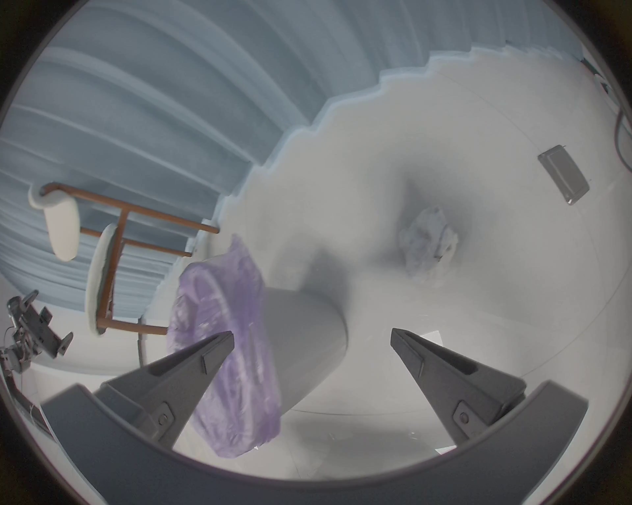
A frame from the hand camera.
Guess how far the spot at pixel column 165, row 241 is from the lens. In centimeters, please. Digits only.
74.6

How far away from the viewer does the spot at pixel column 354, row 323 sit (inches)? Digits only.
11.9

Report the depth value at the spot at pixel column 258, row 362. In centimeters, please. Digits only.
10.8

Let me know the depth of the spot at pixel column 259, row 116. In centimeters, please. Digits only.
43.9

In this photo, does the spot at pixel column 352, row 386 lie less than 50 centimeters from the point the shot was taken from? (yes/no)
yes

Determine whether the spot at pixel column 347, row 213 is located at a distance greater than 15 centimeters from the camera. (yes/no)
yes

